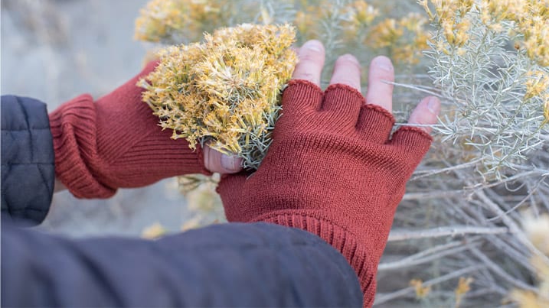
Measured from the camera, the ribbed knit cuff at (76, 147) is 58 cm away.
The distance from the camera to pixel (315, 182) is 50 cm.
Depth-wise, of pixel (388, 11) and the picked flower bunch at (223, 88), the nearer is the picked flower bunch at (223, 88).
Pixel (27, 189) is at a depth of 57 cm.
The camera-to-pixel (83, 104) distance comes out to 59 cm.
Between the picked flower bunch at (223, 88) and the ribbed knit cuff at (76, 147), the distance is 17 cm.
